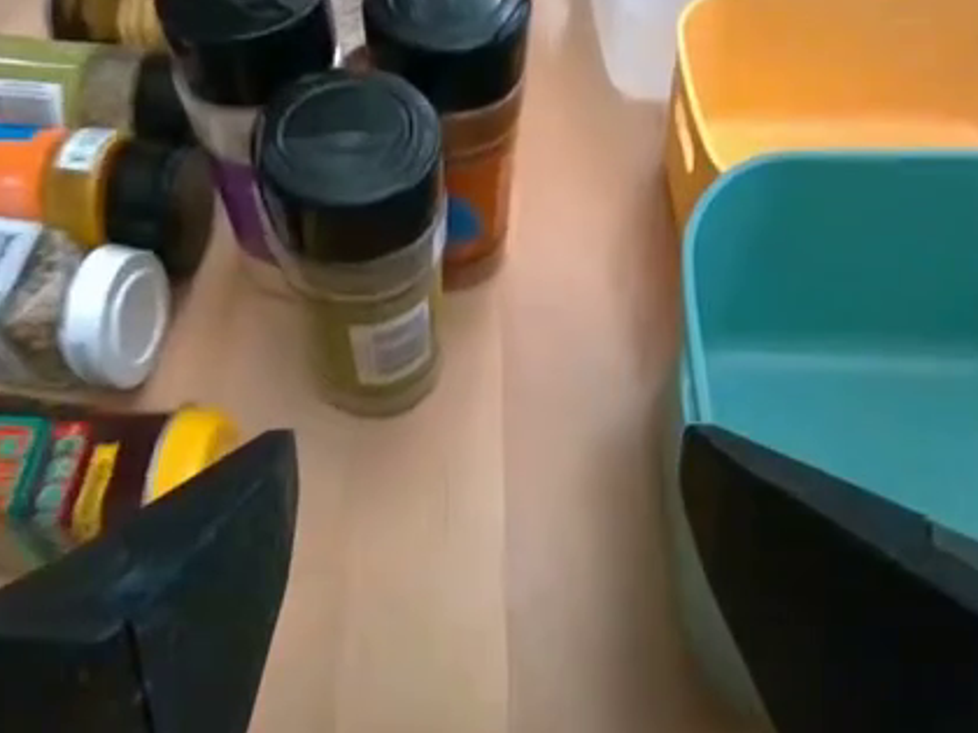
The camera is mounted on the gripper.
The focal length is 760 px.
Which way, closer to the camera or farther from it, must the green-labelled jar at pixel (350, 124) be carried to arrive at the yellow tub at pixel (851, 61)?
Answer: farther
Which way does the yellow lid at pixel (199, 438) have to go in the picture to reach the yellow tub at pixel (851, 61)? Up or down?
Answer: up
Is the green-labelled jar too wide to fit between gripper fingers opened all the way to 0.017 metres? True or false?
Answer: true
